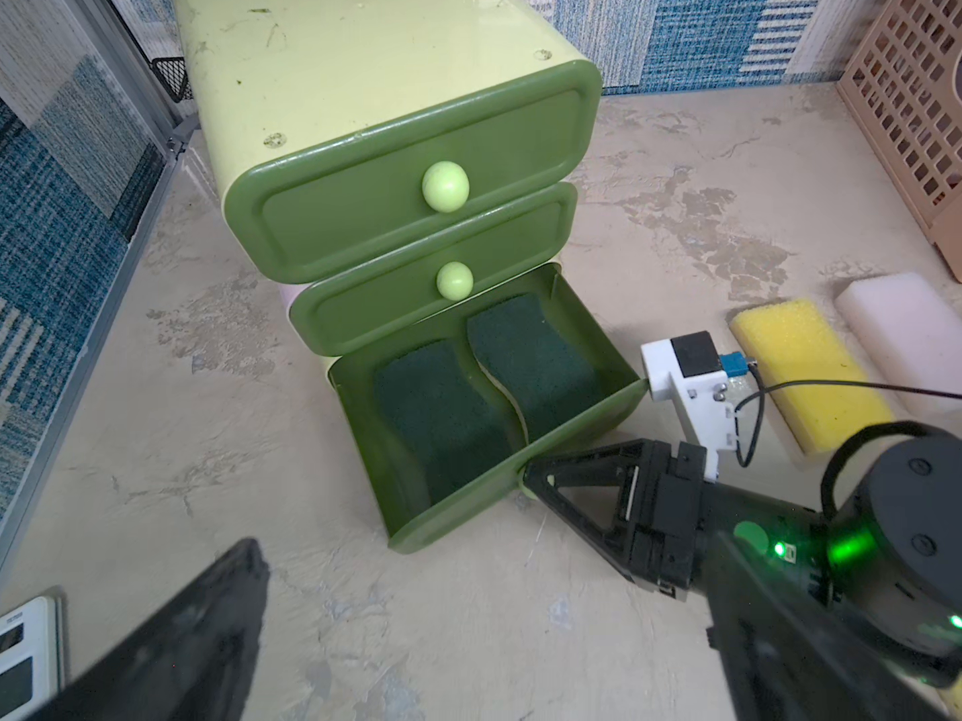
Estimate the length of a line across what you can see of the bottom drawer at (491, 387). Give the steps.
True size ~ 20.0 cm
Edges: (364, 462), (598, 325)
Apparent size = sqrt((598 - 364)**2 + (462 - 325)**2) = 271 px
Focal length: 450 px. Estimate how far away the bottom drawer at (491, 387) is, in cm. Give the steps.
Distance from the camera = focal length * true size / apparent size = 450 * 20.0 / 271 = 33.2 cm
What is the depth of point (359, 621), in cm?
29.0
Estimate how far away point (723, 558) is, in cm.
9.1
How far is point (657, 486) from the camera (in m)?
0.234
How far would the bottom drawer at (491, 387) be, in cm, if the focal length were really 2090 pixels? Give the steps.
Distance from the camera = focal length * true size / apparent size = 2090 * 20.0 / 271 = 154.2 cm
